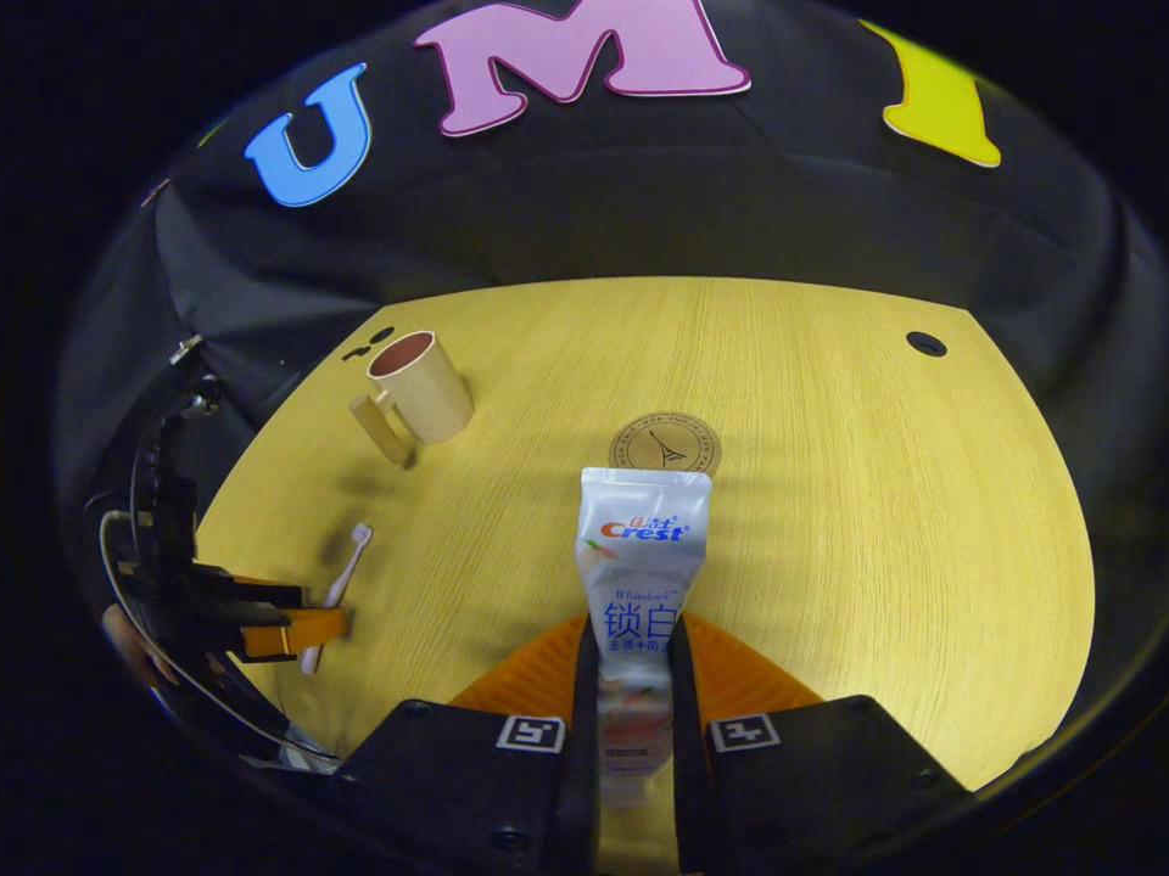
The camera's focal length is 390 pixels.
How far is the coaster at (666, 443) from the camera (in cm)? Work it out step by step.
Actual size ≈ 8.6 cm
Edge pixels: (615, 437), (718, 447)
Apparent size = sqrt((718 - 615)^2 + (447 - 437)^2) = 103 px
Distance from the camera = focal length * actual size / apparent size = 390 * 8.6 / 103 = 32.6 cm
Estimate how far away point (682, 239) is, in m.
0.453
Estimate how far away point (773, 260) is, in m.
0.451
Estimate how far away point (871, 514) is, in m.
0.245
